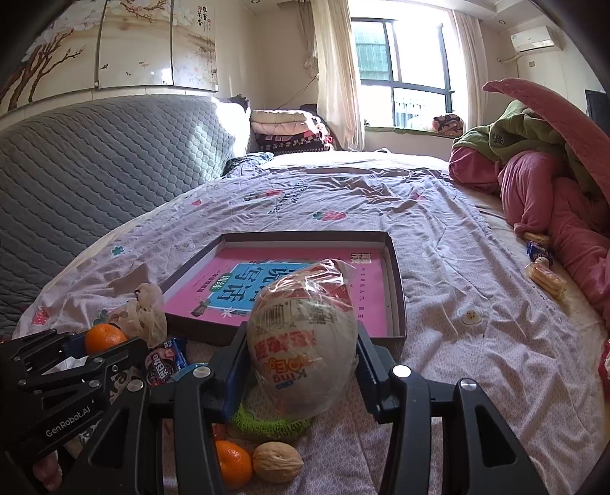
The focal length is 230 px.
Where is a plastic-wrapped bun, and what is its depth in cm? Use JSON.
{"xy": [303, 339], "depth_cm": 8.1}
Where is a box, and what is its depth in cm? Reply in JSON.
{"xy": [398, 282], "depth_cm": 24.0}
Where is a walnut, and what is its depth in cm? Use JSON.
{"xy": [277, 462], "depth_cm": 11.2}
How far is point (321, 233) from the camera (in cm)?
38.2
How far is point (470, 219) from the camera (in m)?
0.398
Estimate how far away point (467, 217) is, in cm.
41.0
